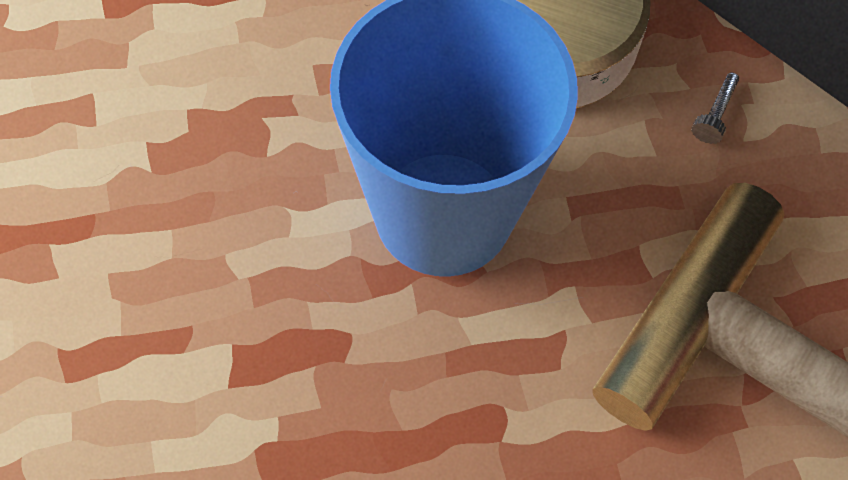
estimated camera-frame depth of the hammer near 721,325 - 39.8 cm
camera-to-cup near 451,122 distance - 43.1 cm
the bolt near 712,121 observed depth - 44.8 cm
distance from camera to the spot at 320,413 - 40.4 cm
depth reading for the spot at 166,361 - 41.2 cm
